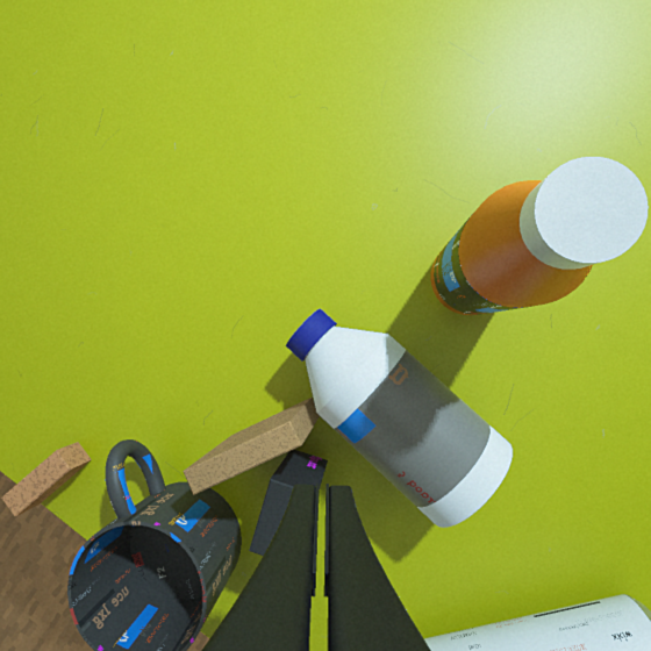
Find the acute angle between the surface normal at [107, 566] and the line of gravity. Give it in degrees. 89
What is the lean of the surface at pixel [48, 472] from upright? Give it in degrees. 90
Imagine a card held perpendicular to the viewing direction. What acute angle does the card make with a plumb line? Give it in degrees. 84
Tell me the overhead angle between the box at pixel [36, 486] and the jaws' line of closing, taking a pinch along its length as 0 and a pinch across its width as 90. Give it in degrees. 41
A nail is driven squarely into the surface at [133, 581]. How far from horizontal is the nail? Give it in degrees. 1
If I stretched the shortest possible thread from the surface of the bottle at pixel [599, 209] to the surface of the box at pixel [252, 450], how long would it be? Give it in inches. 4
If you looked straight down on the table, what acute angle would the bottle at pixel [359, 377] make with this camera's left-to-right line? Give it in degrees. 42
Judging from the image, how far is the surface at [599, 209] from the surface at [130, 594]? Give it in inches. 13
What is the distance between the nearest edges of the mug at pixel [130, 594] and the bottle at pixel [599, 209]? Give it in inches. 7
